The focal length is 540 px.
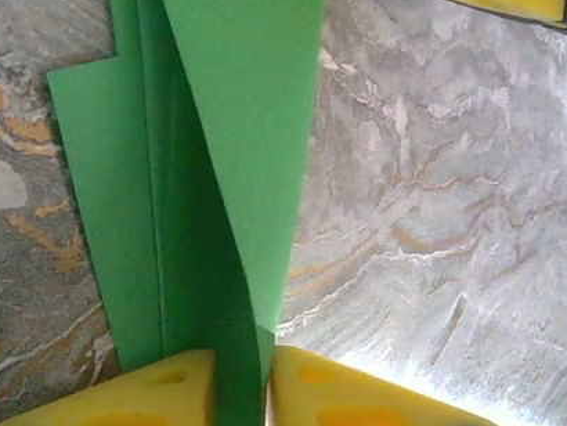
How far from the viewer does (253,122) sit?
0.09 meters

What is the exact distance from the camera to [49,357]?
7.5 cm

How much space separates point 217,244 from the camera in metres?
0.09

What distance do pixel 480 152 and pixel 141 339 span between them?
0.410ft

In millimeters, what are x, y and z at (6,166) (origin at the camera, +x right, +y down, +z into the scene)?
(-36, -6, 66)

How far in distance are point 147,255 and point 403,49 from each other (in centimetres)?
8.3

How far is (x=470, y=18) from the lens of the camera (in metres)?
0.15

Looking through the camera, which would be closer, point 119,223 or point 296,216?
point 119,223

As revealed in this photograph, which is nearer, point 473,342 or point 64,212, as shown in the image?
point 64,212

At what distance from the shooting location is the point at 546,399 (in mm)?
255

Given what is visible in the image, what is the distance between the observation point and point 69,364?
0.08 meters

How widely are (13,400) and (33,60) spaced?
0.05 metres

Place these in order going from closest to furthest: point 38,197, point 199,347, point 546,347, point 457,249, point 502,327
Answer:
point 38,197
point 199,347
point 457,249
point 502,327
point 546,347

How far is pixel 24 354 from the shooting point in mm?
72

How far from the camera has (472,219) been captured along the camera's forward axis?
0.566 feet

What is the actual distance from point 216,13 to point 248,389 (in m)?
0.06

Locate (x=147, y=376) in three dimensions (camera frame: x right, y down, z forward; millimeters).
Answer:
(-20, 23, 78)

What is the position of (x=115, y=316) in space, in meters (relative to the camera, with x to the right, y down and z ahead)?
(-0.025, 0.016, 0.081)

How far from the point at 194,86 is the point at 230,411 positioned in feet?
0.17

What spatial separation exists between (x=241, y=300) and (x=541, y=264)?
0.570 ft

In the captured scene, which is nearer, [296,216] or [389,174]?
[296,216]

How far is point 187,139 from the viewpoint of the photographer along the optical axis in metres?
0.08

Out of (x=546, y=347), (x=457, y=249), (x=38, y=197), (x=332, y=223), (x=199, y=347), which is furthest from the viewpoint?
(x=546, y=347)
